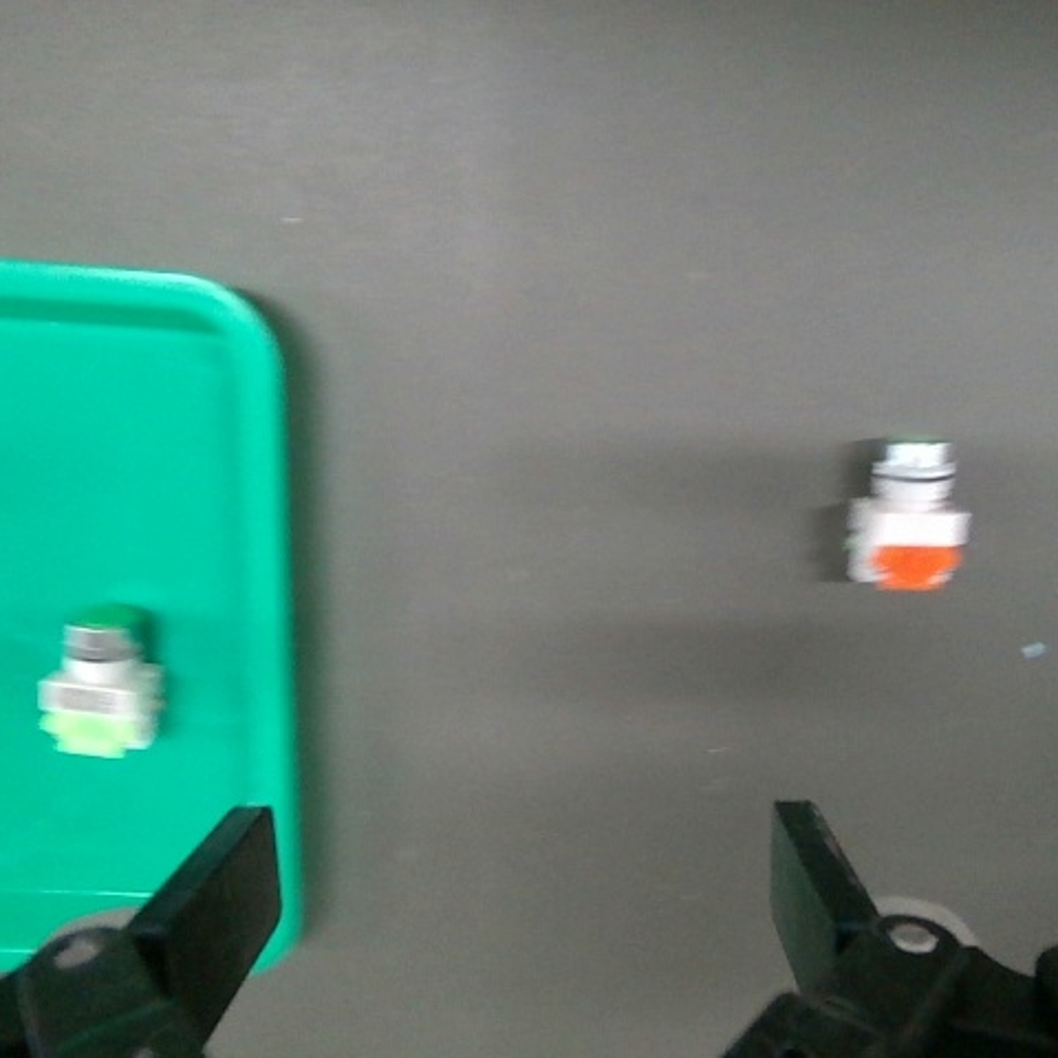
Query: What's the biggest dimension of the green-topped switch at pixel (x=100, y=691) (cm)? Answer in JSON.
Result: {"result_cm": 6.6}
